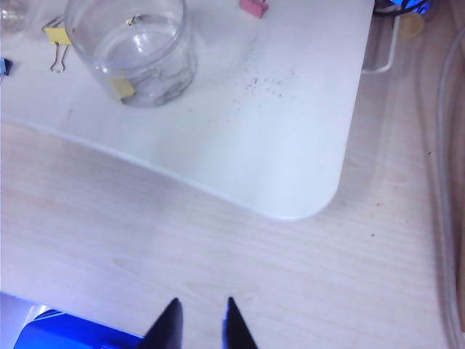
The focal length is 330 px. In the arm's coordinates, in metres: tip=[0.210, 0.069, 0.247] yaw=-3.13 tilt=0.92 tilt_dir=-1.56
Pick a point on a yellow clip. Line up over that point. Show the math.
Yellow clip: at (57, 35)
Going straight down, the gripper lands at: (229, 302)
Gap right in the image: about -0.175 m
Gap up in the image: about 0.243 m
Image right, in the arm's axes = (cos(yaw), sin(yaw)) = (cos(-3.13), sin(-3.13)) = (-1.000, -0.012)
Image up, in the arm's axes = (-sin(yaw), cos(yaw)) = (0.012, -1.000)
Move = gap right * image right + gap up * image up = -0.175 * (-1.000, -0.012) + 0.243 * (0.012, -1.000) = (0.178, -0.241) m
Goal = tip + move = (0.210, 0.069) + (0.178, -0.241) = (0.388, -0.172) m
Distance to move = sqrt(0.178^2 + (-0.241)^2) = 0.300 m
Lined up before moving (within 0.02 m)? 0.300 >= 0.02, so no
